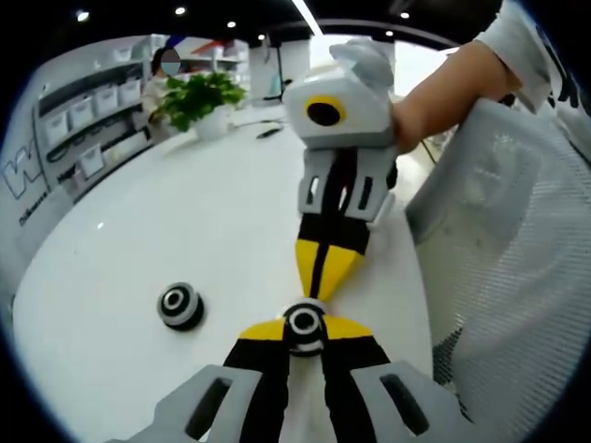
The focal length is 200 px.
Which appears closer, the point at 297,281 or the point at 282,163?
the point at 297,281

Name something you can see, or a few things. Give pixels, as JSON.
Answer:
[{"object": "mesh chair", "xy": [502, 241]}]

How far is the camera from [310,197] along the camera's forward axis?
162 millimetres

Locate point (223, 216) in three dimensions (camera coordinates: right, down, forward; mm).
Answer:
(-97, -7, 254)

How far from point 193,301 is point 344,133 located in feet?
0.567

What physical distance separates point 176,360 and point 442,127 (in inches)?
14.03

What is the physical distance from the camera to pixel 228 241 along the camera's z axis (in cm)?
21.4

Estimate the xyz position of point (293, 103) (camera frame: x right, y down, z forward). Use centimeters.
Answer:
(-0.2, -7.9, 11.7)

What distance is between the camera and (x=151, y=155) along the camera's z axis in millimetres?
716

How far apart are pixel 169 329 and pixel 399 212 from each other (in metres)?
0.286

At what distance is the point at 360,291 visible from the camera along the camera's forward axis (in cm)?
15.3

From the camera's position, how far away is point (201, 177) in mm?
374

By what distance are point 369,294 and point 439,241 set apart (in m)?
0.121

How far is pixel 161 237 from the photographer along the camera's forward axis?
0.229 metres

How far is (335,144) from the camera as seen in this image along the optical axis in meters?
0.147

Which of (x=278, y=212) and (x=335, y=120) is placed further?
(x=278, y=212)

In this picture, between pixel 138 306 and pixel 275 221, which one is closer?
pixel 138 306

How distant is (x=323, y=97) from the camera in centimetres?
10.6
